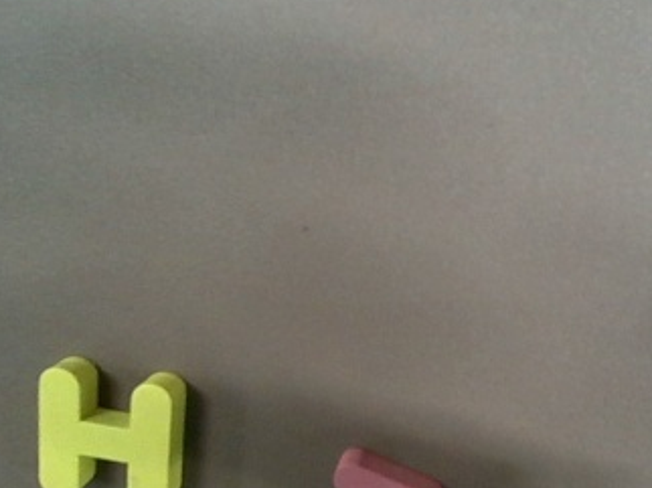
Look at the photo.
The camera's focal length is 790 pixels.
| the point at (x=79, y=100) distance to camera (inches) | 6.6 |
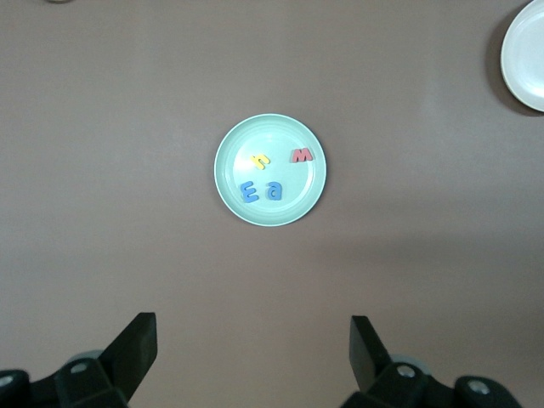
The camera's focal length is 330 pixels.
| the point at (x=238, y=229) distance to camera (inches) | 24.6 |
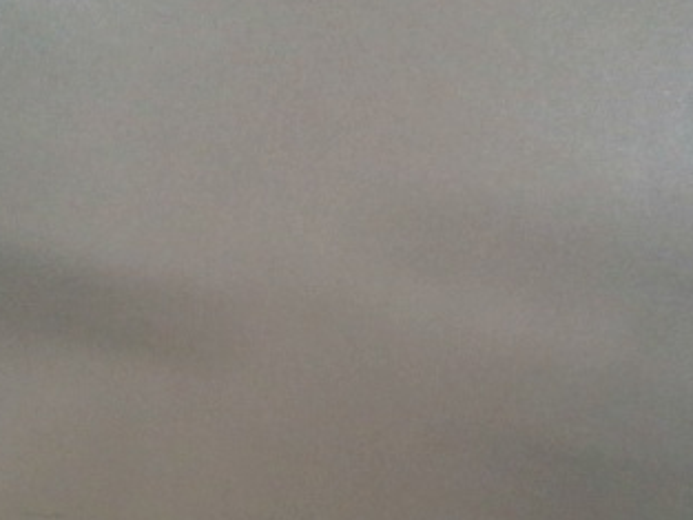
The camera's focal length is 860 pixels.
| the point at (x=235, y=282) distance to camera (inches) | 12.5 |
